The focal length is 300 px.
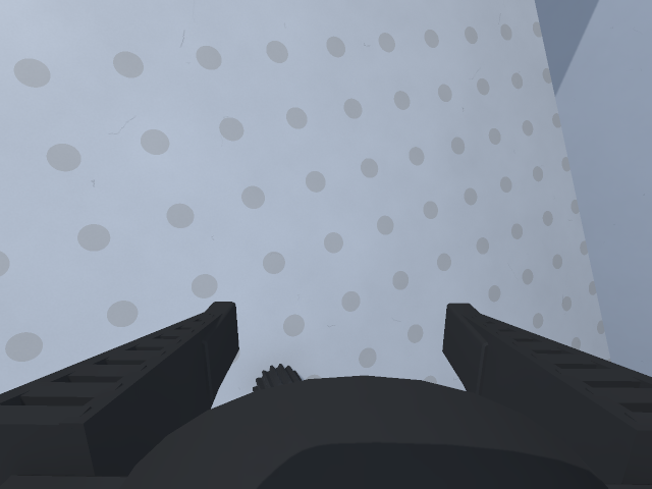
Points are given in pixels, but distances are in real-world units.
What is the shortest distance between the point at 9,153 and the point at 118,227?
51mm

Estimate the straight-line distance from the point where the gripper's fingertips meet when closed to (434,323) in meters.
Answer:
0.13

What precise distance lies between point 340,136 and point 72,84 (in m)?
0.13

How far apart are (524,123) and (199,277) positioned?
0.27m

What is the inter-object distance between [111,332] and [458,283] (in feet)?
0.69

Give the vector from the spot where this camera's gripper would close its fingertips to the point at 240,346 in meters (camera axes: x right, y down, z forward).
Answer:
(-0.051, 0.027, 0.061)

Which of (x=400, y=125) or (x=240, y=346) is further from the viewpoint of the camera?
(x=400, y=125)

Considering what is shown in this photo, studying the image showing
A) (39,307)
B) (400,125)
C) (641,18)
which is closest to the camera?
(39,307)

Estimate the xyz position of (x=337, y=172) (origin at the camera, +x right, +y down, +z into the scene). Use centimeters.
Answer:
(0.7, -4.4, 18.4)

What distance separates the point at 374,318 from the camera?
0.19m

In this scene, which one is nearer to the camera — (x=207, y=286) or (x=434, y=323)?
(x=207, y=286)

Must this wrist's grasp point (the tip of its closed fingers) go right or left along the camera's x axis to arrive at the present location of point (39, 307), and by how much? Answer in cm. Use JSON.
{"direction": "left", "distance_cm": 13.2}

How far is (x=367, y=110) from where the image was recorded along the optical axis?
0.628 ft

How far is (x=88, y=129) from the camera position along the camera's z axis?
13.9 cm

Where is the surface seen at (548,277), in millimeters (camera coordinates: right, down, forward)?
(186, 28, 250)

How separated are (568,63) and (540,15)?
3.28 inches

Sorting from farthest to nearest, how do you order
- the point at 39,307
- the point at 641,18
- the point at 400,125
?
the point at 641,18, the point at 400,125, the point at 39,307

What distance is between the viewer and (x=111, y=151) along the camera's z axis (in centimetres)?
14.3

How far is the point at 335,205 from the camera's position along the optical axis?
183 millimetres

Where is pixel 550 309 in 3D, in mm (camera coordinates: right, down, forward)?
(188, 54, 250)

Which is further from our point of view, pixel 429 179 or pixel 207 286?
pixel 429 179

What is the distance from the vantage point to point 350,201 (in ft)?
0.61

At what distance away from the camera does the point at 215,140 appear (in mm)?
159

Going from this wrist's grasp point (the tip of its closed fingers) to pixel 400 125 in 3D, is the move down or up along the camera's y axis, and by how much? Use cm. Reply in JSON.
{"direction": "up", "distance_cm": 10.8}

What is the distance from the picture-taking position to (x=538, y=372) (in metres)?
0.06

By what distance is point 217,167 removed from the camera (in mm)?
159

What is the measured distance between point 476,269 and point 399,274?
0.07 metres
